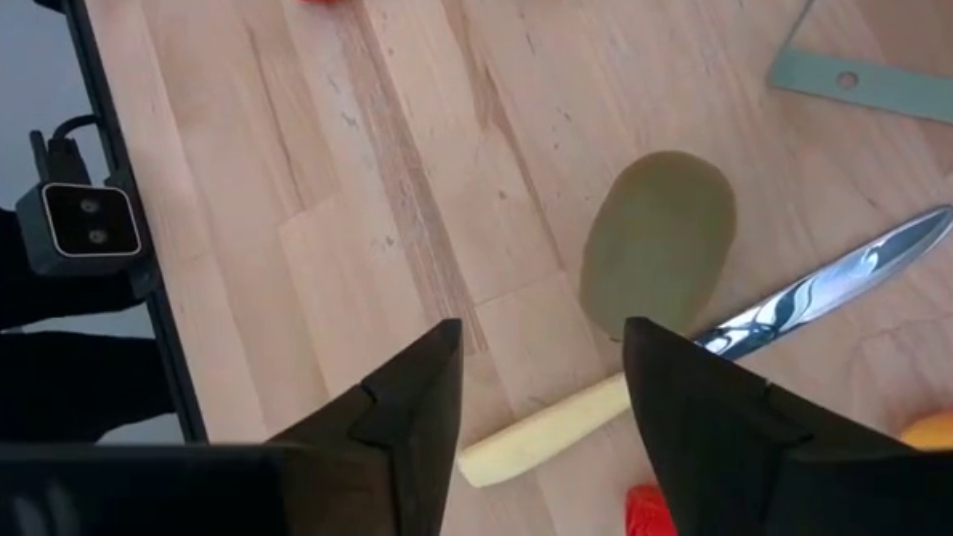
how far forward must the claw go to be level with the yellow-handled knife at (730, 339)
Around 0.084 meters forward.

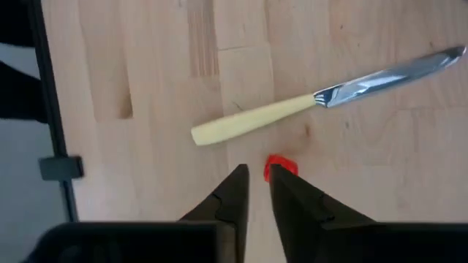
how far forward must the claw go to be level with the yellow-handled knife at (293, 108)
Around 0.095 meters forward.

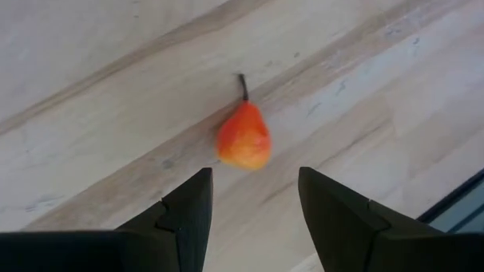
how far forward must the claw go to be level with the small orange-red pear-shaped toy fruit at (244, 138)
Around 0.021 meters forward.

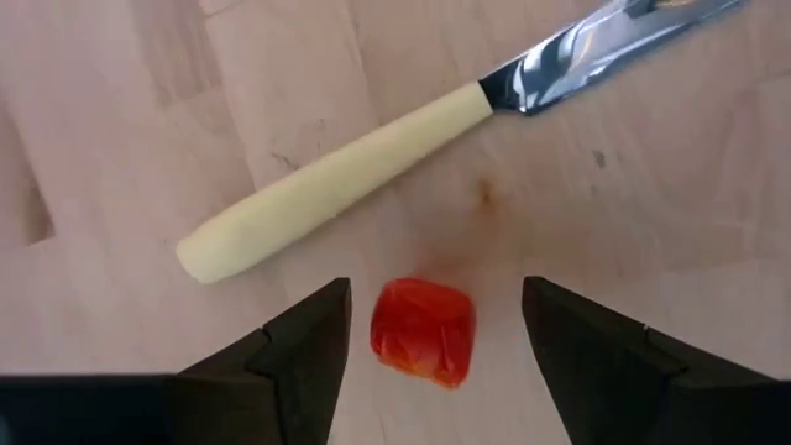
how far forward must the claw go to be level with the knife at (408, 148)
Around 0.017 meters forward.

